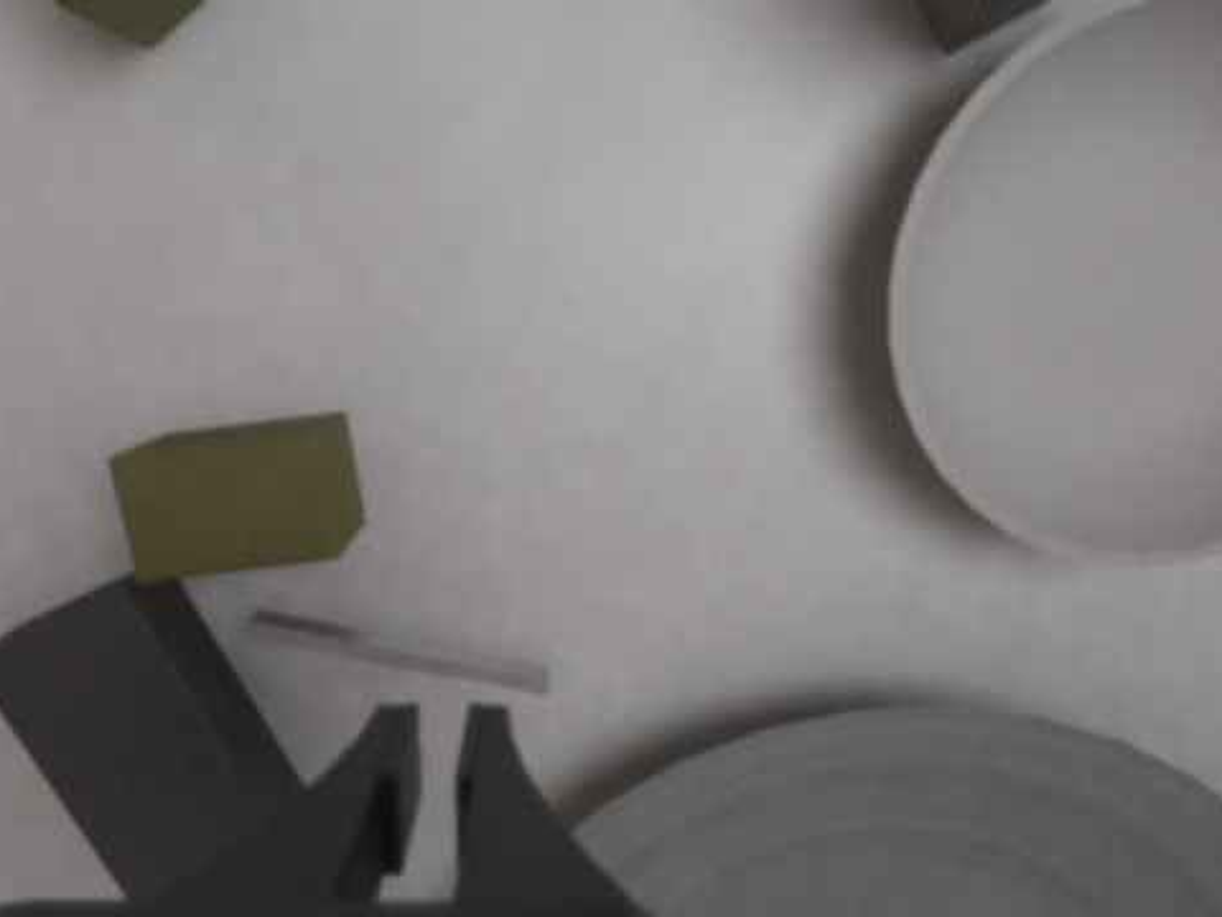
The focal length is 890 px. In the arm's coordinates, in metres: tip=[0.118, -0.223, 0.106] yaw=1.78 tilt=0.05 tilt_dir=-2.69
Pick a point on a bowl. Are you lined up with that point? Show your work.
Bowl: at (1159, 278)
Spot straight below the gripper: (500, 539)
Error right in the image ≈ 0.142 m
Error up in the image ≈ 0.061 m
Image right, in the arm's axes = (cos(yaw), sin(yaw)) = (cos(1.78), sin(1.78)) = (-0.208, 0.978)
Image up, in the arm's axes = (-sin(yaw), cos(yaw)) = (-0.978, -0.208)
Move = error right · image right + error up · image up = 0.142 · (-0.208, 0.978) + 0.061 · (-0.978, -0.208) = (-0.089, 0.126) m
Target = tip + move = (0.118, -0.223) + (-0.089, 0.126) = (0.029, -0.097) m
Length of the move = √((-0.089)² + 0.126²) = 0.154 m
Lined up (within 0.02 m)? 0.154 ≥ 0.02, so no
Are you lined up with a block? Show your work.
Block: at (240, 497)
Spot straight below the gripper: (500, 539)
Error right in the image ≈ -0.049 m
Error up in the image ≈ 0.016 m
Image right, in the arm's axes = (cos(yaw), sin(yaw)) = (cos(1.78), sin(1.78)) = (-0.208, 0.978)
Image up, in the arm's axes = (-sin(yaw), cos(yaw)) = (-0.978, -0.208)
Move = error right · image right + error up · image up = -0.049 · (-0.208, 0.978) + 0.016 · (-0.978, -0.208) = (-0.005, -0.051) m
Target = tip + move = (0.118, -0.223) + (-0.005, -0.051) = (0.113, -0.274) m
Length of the move = √((-0.005)² + (-0.051)²) = 0.051 m
Lined up (within 0.02 m)? 0.051 ≥ 0.02, so no
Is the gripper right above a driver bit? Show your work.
Driver bit: at (398, 653)
Spot straight below the gripper: (500, 539)
Error right in the image ≈ -0.023 m
Error up in the image ≈ -0.026 m
Image right, in the arm's axes = (cos(yaw), sin(yaw)) = (cos(1.78), sin(1.78)) = (-0.208, 0.978)
Image up, in the arm's axes = (-sin(yaw), cos(yaw)) = (-0.978, -0.208)
Move = error right · image right + error up · image up = -0.023 · (-0.208, 0.978) + (-0.026) · (-0.978, -0.208) = (0.030, -0.017) m
Target = tip + move = (0.118, -0.223) + (0.030, -0.017) = (0.148, -0.240) m
Length of the move = √(0.030² + (-0.017)²) = 0.034 m
Lined up (within 0.02 m)? 0.034 ≥ 0.02, so no
